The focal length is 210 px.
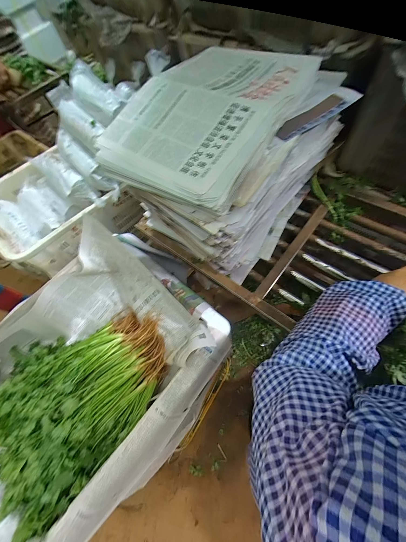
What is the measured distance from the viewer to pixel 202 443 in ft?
3.404

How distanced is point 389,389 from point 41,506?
0.563 m

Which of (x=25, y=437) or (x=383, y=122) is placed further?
(x=383, y=122)

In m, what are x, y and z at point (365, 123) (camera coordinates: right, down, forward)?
(0.459, -0.415, 0.599)

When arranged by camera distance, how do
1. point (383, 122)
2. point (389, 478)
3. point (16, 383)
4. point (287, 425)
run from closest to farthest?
point (389, 478)
point (287, 425)
point (16, 383)
point (383, 122)

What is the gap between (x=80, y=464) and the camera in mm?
387

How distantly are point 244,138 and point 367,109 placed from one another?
0.492 metres

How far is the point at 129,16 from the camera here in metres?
0.822

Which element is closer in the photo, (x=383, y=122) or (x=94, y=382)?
(x=94, y=382)

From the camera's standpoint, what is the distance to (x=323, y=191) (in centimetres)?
60.1

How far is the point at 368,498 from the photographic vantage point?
9.6 cm

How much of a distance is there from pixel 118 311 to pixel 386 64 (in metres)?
0.910

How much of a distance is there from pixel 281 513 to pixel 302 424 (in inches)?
2.57

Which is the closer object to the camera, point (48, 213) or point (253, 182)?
point (253, 182)

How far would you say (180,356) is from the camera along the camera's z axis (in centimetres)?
43.0

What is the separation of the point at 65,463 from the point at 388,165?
110.3 cm

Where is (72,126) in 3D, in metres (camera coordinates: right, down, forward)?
(-0.493, -0.547, 0.803)

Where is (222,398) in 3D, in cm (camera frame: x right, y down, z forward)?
(10.0, 65.3, 108.8)

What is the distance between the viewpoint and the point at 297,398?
20.4 cm

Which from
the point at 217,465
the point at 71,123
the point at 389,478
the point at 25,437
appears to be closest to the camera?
the point at 389,478

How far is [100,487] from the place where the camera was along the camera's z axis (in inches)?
13.92

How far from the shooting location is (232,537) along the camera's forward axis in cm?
89.1

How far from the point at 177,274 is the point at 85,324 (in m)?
0.312
